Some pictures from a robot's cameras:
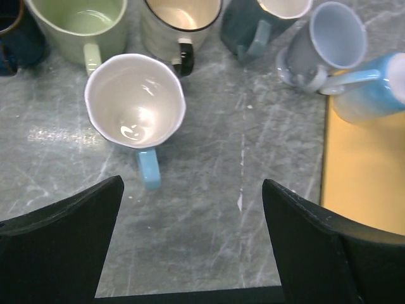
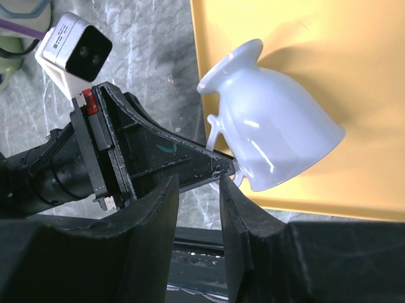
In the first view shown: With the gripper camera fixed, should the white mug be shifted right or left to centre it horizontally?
Right.
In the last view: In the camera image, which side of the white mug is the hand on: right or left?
Left.
